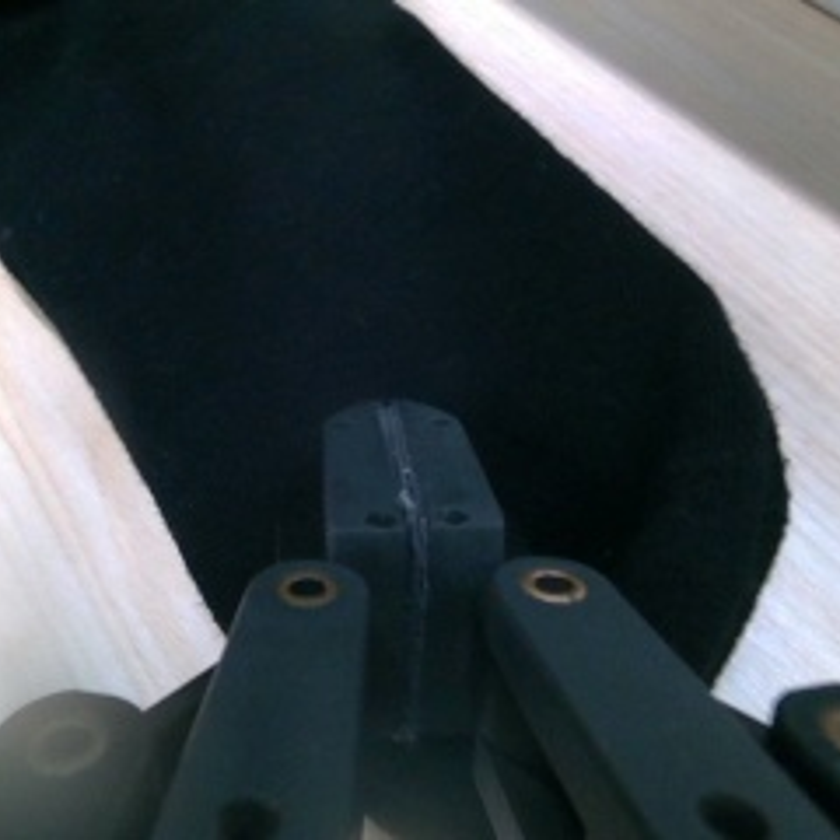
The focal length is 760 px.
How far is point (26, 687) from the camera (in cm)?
11.9
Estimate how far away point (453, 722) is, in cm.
6.6
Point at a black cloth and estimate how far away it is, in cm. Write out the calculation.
Pixel: (299, 236)
Edges: (127, 441), (550, 147)
Span in pixels = sqrt((550 - 127)**2 + (441 - 147)**2) = 515 px
Physical span ~ 7.9 cm
Depth = focal length * physical span / span in pixels = 760 * 7.9 / 515 = 11.7 cm
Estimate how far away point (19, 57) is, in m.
0.141
